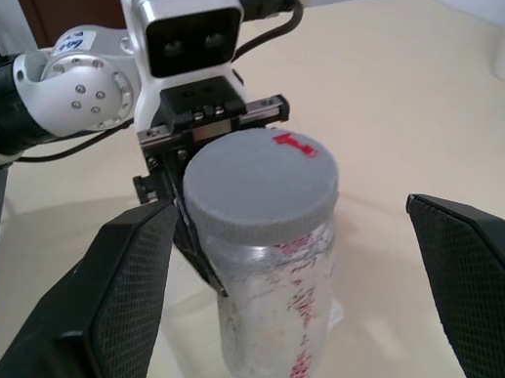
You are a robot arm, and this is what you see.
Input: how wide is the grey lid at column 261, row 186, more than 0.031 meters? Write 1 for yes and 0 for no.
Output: 1
